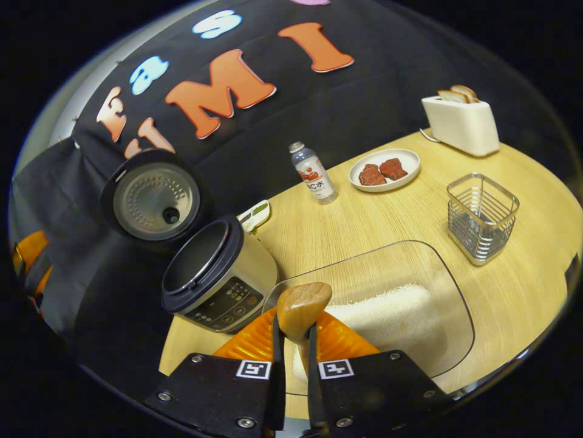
The wooden table located at (388, 225) further away than pixel (243, 142)?
no

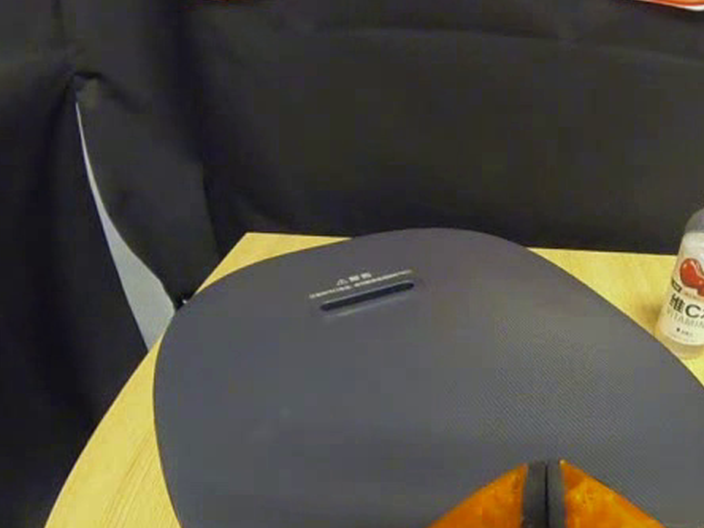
The rice cooker located at (406, 382) further away than pixel (676, 124)?
no

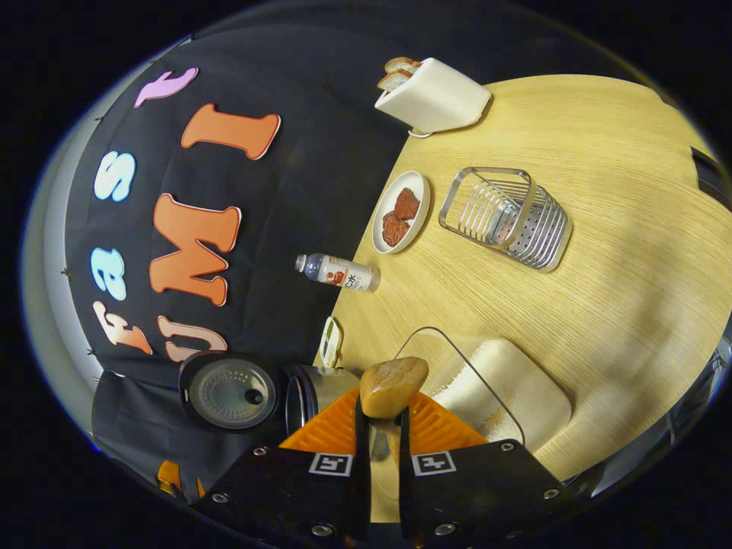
Pixel (247, 324) further away than the small bottle located at (339, 272)?
yes

